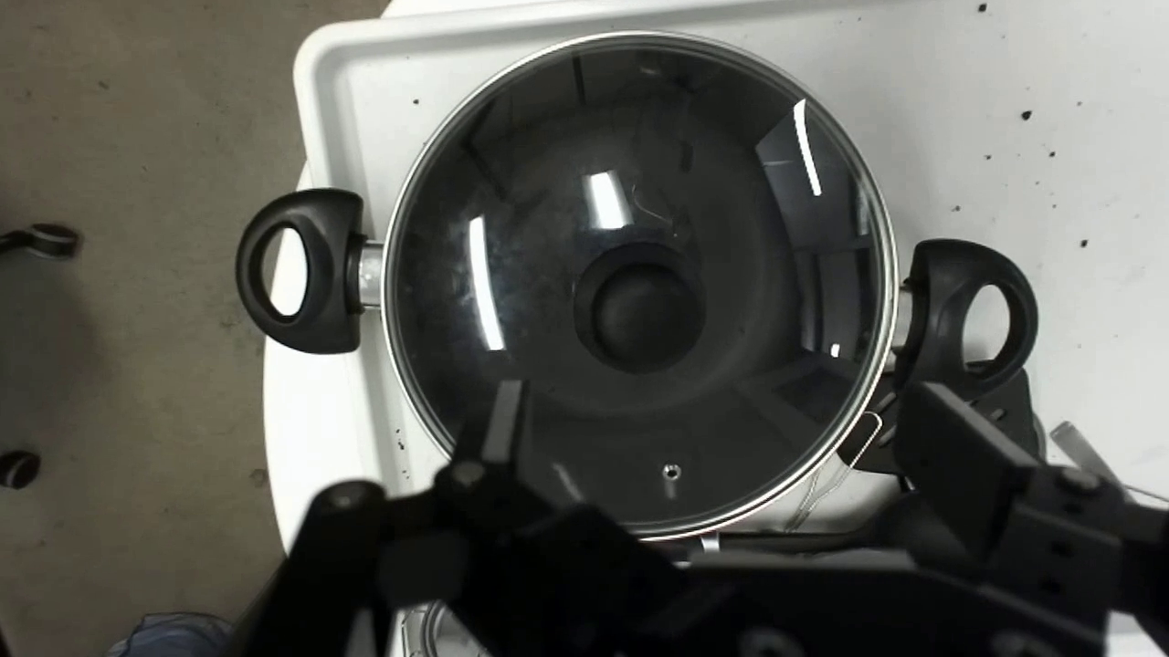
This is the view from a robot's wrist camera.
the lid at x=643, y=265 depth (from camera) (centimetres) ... 28.2
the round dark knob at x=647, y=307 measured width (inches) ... 1.8
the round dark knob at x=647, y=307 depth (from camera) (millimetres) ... 279
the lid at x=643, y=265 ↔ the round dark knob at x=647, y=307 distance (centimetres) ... 1.8
